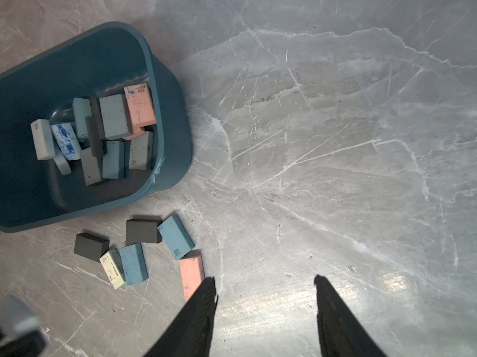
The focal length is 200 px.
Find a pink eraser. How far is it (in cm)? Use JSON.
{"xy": [192, 271], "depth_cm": 22.9}
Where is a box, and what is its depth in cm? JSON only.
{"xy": [159, 92], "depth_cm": 18.0}
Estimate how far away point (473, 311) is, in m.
0.180
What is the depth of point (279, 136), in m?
0.221
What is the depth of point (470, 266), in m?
0.181
